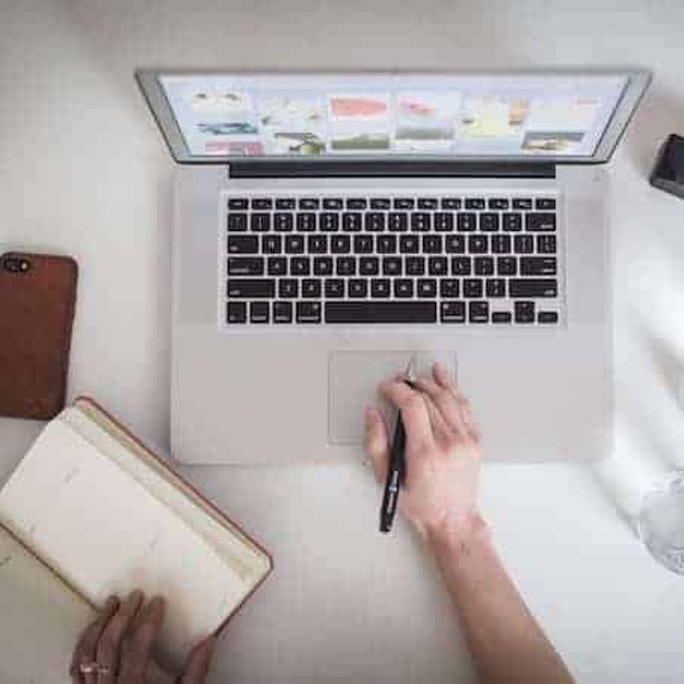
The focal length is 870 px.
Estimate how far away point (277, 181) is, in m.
0.72
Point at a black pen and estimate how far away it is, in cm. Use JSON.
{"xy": [394, 470], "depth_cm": 69.6}
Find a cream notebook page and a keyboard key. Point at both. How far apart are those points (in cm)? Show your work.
Cream notebook page: at (120, 532), depth ≈ 69.6 cm
Keyboard key: at (379, 313), depth ≈ 71.8 cm
Offset across the image ≈ 27.2 cm
Depth offset = 71.8 - 69.6 = 2.2 cm
Total distance = √(offset across the image² + depth offset²) = √(27.2² + 2.2²) = 27.3 cm
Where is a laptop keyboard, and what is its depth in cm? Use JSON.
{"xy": [393, 261], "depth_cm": 71.9}
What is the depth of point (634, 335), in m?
0.74
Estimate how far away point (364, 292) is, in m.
0.72
